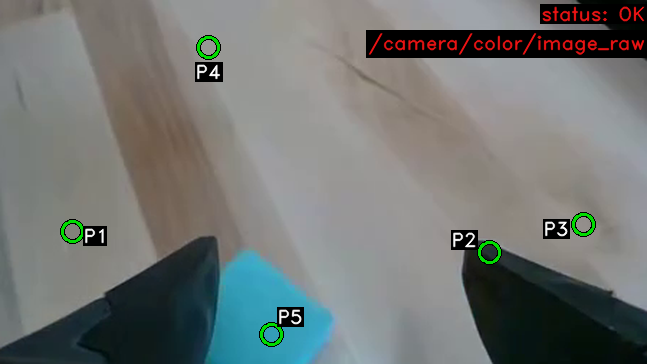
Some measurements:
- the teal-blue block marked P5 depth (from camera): 0.13m
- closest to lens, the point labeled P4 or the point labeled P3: the point labeled P3
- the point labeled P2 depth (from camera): 0.10m
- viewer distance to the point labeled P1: 0.16m
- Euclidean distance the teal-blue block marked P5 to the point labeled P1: 0.08m
